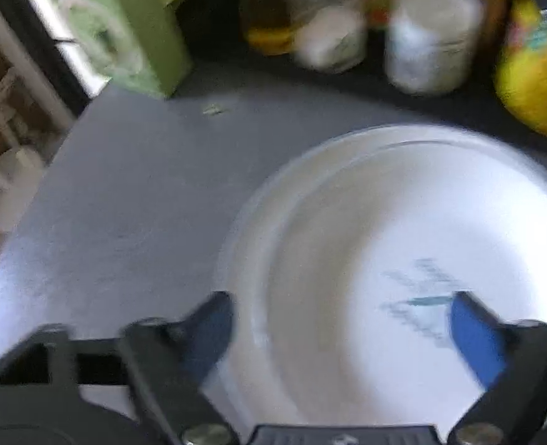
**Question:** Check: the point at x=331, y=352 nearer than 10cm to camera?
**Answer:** no

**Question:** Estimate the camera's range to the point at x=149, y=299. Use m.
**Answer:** approx. 0.302m

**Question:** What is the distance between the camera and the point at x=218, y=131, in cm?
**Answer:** approx. 34.7cm

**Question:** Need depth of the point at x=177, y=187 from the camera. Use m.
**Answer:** approx. 0.333m

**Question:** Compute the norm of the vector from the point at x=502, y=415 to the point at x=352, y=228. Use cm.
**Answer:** approx. 20.6cm

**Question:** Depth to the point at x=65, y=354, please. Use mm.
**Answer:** approx. 86mm

